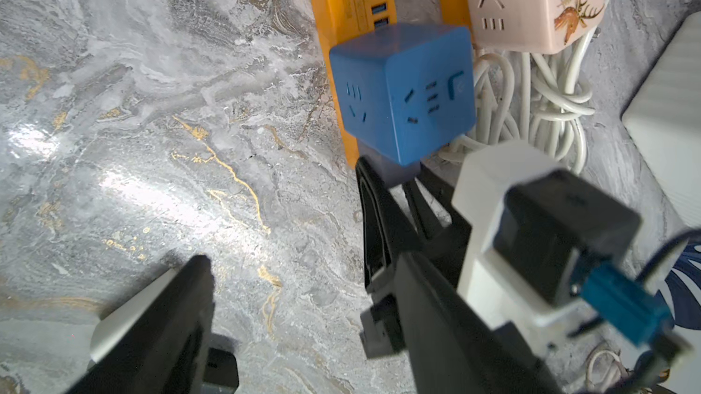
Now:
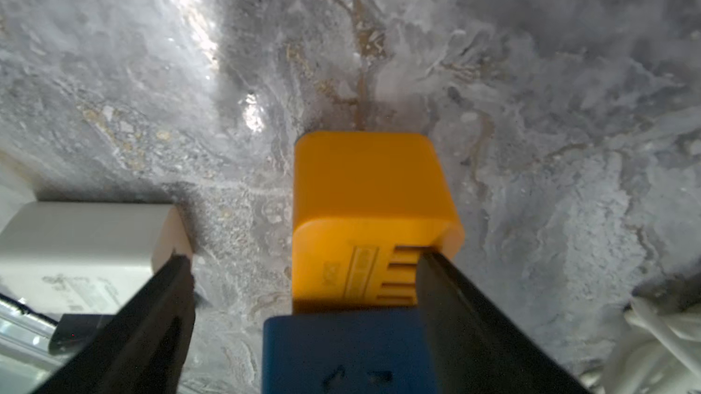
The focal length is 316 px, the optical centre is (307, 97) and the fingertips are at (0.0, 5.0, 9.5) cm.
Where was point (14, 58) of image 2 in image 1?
[69, 236]
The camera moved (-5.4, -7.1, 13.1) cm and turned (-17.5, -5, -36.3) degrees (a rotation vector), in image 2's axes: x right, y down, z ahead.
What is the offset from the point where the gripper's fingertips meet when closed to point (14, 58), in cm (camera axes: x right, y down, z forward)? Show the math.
Match in image 1: (69, 236)
Lens distortion: small
Corrected for the turn = (69, 236) rotated by (17.5, 5, 36.3) degrees = (107, -10)
Parallax in x = 107 - 14 = 93 px
Pixels from centre = 107 - 307 = -200 px
Depth = (focal length * move right - pixels from centre * move ahead) / parallax = (316 * (-5.4) - (-200) * 13.1) / 93 = (-1706.4 - (-2620)) / 93 = 913.6 / 93 = 9.8 cm
Right of the camera = (x - centre x) * depth / focal length = (14 - 307) * 9.8 / 316 = -9.1 cm
Down from the camera = (y - centre y) * depth / focal length = (58 - 97) * 9.8 / 316 = -1.2 cm
From the fingertips = (right, down, depth) - fingertips = (-9.1, -1.2, 9.8) - (0.0, 5.0, 9.5) = (-9.1, -6.2, 0.3) cm
Would the fingertips close on that exact spot? no
